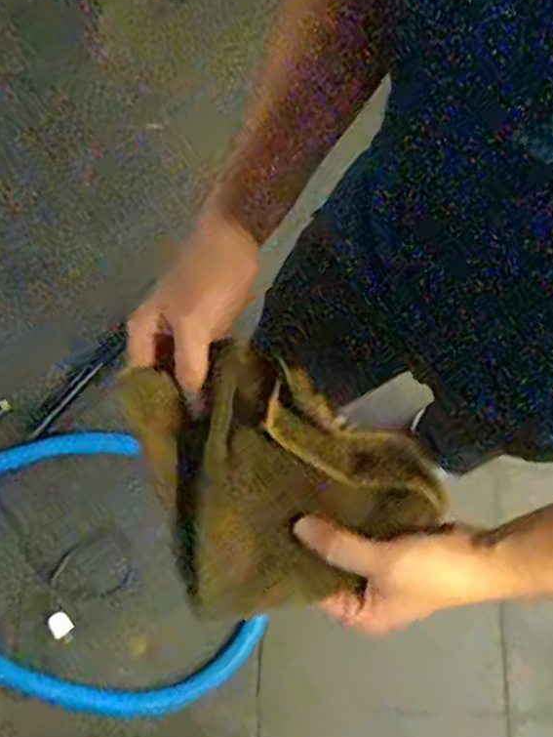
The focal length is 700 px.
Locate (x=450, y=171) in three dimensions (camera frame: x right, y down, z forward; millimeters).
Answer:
(126, -143, 502)

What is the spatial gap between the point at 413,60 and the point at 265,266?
0.568 ft

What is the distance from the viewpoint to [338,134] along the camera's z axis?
48.8 cm

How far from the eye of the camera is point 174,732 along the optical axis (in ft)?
4.527

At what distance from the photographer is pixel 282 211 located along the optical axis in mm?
505

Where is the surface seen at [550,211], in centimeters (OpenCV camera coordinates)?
(19.8, -11.4, 49.7)

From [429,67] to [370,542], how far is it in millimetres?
327

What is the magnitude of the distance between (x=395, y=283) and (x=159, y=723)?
1180 mm

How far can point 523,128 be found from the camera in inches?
19.06

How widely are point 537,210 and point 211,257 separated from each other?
239 mm

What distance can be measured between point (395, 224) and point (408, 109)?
80 mm

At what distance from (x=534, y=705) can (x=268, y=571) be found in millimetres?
1346

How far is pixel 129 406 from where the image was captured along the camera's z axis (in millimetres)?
507

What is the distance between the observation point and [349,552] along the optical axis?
478 mm

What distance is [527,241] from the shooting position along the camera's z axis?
50.3cm

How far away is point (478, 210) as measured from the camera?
508mm

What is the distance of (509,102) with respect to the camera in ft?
1.566

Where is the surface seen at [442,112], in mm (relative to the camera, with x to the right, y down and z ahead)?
(117, -181, 487)
